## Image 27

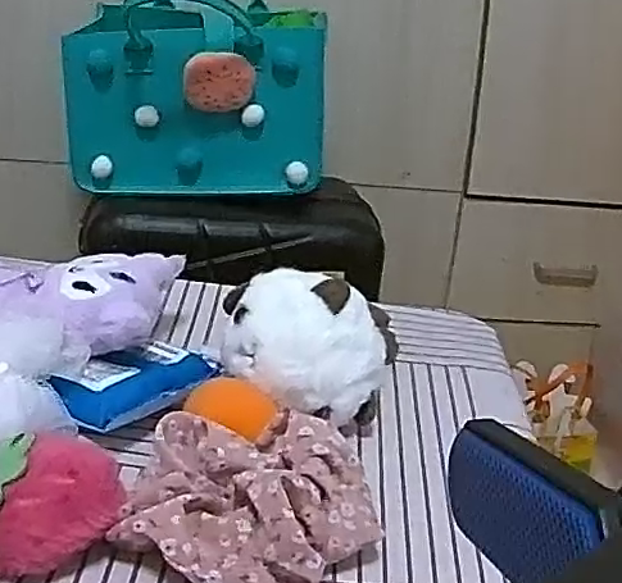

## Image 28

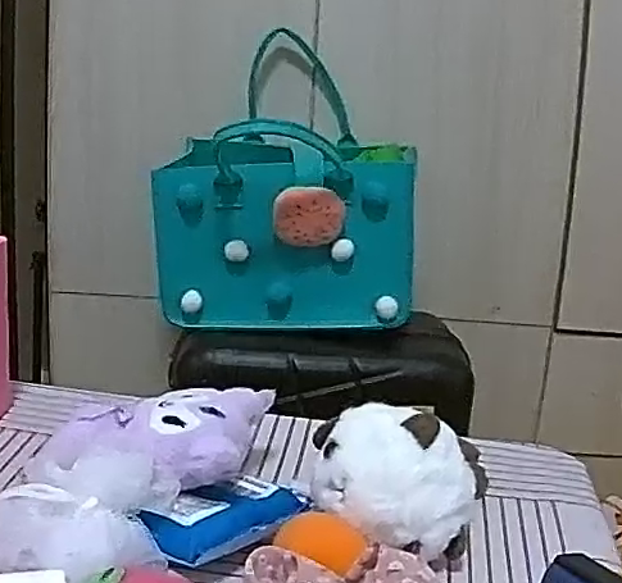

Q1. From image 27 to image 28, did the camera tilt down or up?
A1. up

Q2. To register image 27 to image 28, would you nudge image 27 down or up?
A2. down

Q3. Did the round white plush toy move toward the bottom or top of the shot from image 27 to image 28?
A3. bottom

